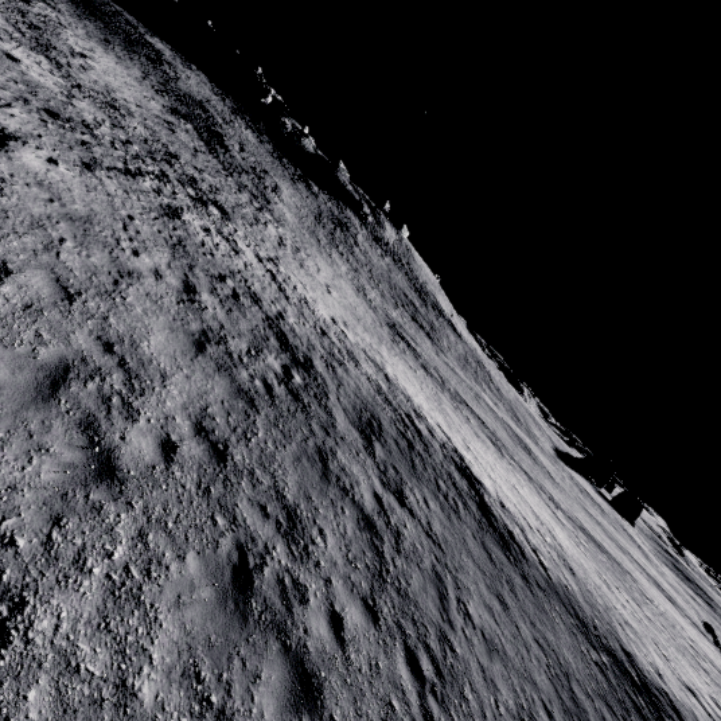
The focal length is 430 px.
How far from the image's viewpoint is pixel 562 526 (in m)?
26.4

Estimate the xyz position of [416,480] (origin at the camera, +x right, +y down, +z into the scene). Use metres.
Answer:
(1.82, 3.91, 13.95)

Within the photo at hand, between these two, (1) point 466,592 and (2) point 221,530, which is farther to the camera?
(1) point 466,592

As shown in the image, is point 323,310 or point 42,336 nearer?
point 42,336

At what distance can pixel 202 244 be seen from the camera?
16.0 m

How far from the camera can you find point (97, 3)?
154 feet

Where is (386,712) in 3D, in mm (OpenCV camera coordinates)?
(412, 5513, 6710)

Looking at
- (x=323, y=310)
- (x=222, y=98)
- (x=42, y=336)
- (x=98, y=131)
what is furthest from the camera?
(x=222, y=98)

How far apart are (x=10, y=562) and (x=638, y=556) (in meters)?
61.9

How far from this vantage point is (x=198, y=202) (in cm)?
2123

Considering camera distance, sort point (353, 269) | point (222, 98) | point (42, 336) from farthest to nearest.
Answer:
point (222, 98) → point (353, 269) → point (42, 336)

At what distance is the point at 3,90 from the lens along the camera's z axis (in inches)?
510

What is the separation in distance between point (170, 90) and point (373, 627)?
50.6m

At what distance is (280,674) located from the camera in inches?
233

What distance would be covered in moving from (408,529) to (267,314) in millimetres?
8642

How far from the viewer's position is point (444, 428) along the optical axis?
22.9 meters

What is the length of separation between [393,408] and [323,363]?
13.5 feet

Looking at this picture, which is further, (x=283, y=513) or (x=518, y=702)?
(x=518, y=702)

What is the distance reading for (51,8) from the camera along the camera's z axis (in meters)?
32.7

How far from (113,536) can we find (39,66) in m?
22.8

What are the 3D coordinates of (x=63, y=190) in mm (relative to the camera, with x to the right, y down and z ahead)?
(-7454, -4277, 10872)

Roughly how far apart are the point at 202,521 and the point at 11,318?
435cm

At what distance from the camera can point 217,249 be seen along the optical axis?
16937 millimetres
